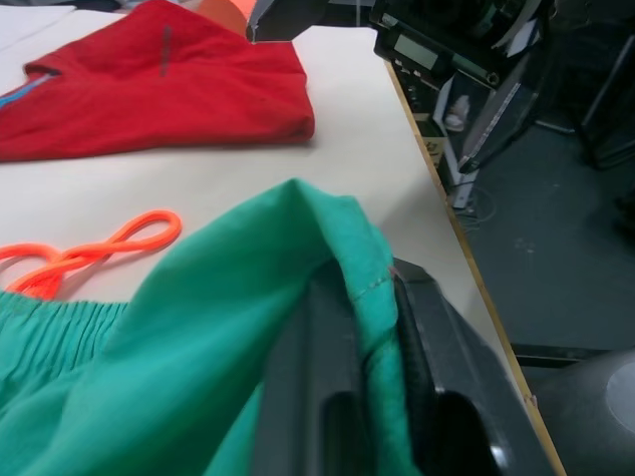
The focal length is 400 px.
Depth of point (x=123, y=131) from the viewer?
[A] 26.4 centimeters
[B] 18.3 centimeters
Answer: [A]
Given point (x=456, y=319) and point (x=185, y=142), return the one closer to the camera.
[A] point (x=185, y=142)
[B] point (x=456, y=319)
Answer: [B]
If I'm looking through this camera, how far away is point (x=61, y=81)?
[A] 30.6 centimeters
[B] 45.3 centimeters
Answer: [A]
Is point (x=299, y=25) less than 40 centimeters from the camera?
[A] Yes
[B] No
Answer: [A]
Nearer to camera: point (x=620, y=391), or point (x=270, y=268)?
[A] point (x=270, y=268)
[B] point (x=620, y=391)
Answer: [A]
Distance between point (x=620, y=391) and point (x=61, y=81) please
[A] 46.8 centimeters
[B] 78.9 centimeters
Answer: [A]
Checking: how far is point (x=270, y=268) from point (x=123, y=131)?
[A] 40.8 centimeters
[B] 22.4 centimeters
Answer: [B]
